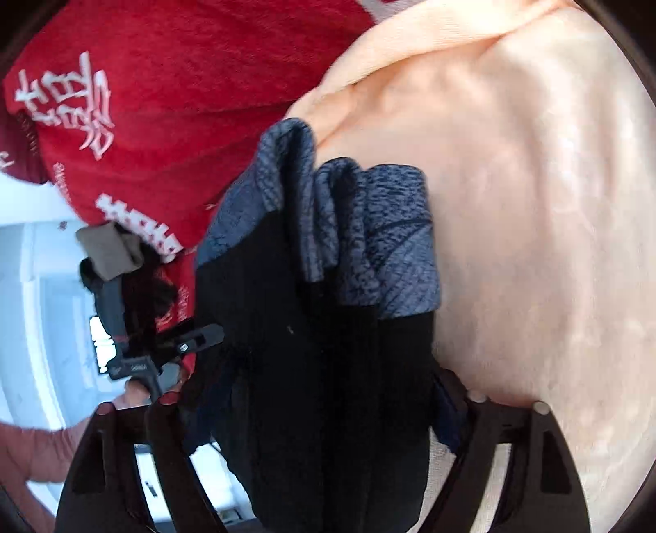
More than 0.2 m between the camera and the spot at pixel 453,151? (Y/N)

N

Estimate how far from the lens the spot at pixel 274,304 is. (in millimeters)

79 mm

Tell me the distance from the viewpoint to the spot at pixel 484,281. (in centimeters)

8.3 cm

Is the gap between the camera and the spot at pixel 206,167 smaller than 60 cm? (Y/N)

Y

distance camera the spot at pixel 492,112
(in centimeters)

7.6 cm

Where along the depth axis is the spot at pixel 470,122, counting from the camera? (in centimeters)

8.6 cm

